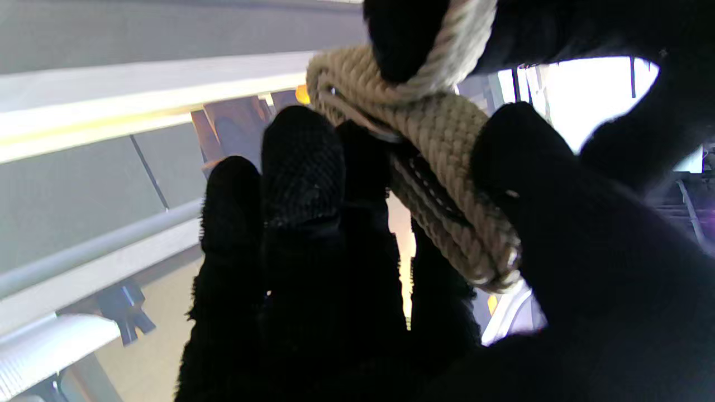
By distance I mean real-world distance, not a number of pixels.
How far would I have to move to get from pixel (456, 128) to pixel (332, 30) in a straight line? roughly 0.535 m
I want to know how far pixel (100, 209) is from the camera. roughly 0.288 m
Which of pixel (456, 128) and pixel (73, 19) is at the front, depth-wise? pixel (456, 128)
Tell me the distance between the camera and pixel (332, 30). roughly 0.541 m
